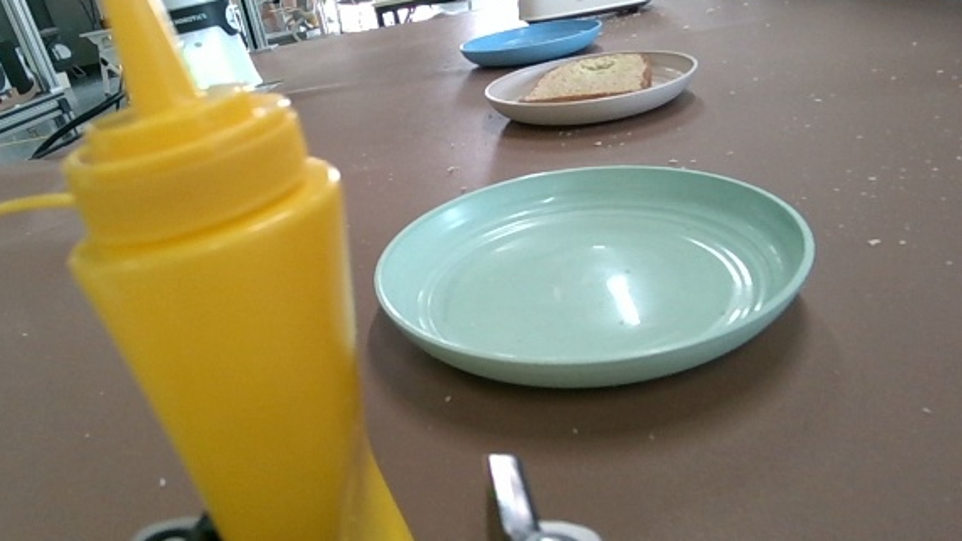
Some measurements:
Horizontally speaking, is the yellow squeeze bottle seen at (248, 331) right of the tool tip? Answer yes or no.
No.
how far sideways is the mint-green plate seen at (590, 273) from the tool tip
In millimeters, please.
94 millimeters to the right.
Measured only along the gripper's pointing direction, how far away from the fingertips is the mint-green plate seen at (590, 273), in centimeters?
About 16.8 centimeters.
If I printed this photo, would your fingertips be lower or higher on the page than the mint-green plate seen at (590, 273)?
Lower.
